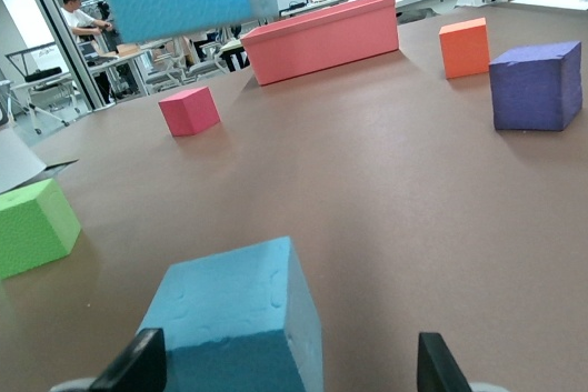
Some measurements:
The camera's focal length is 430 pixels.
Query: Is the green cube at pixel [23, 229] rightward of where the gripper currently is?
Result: No.
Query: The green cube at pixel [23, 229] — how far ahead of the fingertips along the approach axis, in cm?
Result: ~21.0 cm.
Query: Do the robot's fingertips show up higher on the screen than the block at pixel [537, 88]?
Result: No.
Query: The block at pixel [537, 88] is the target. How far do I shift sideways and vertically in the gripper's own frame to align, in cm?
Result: Right by 19.1 cm, up by 11.6 cm.
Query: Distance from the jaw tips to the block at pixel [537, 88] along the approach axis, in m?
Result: ~0.205 m.
